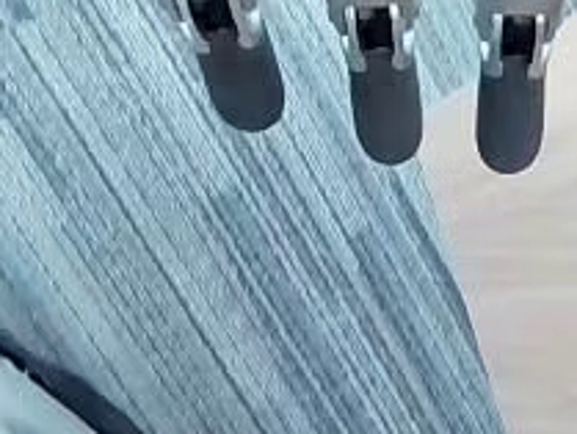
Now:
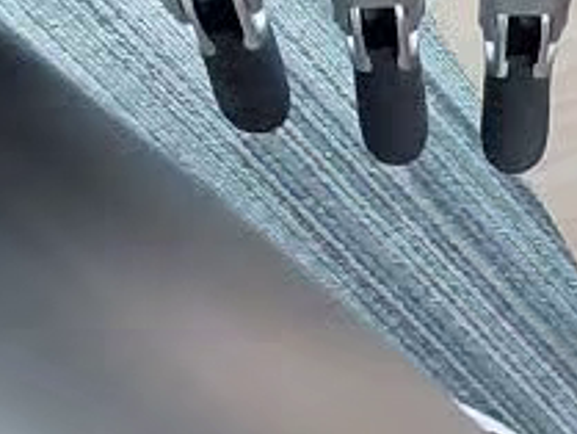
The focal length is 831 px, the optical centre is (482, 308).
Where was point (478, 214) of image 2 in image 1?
[413, 317]
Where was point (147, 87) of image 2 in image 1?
[135, 127]
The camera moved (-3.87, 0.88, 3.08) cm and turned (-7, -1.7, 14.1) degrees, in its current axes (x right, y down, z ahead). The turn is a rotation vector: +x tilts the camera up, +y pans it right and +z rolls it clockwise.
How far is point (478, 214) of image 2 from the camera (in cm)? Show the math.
Same point in image 1: (413, 317)
Lens distortion: small
With the camera's turn undone = (413, 317) rotated by (7, 1.7, -14.1) degrees = (429, 230)
Shift in x = 429 - 478 = -49 px
Pixels from centre = 429 - 482 = -53 px
Depth = (focal length · move right - pixels from centre · move ahead) / shift = (831 · (-3.87) - (-53) · 3.08) / (-49) = (-3215.97 - (-163.24)) / (-49) = -3052.73 / (-49) = 62.3 cm
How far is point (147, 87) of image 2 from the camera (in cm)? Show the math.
Same point in image 1: (135, 127)
Lens distortion: small
With the camera's turn undone = (135, 127) rotated by (7, 1.7, -14.1) degrees = (108, 111)
Shift in x = 108 - 147 = -39 px
Pixels from centre = 108 - 482 = -374 px
Depth = (focal length · move right - pixels from centre · move ahead) / shift = (831 · (-3.87) - (-374) · 3.08) / (-39) = (-3215.97 - (-1151.92)) / (-39) = -2064.05 / (-39) = 52.9 cm
